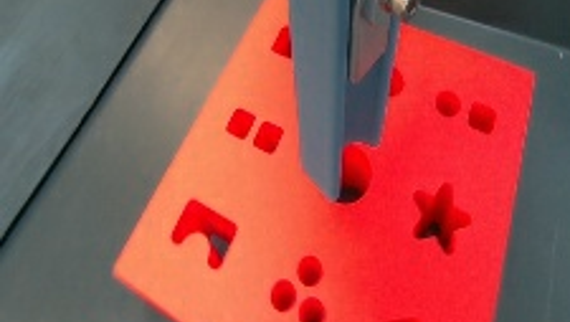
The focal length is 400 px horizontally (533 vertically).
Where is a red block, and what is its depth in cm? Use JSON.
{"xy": [371, 313], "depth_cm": 23.5}
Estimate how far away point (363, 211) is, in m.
0.263
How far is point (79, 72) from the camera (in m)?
0.377
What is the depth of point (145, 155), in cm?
35.5
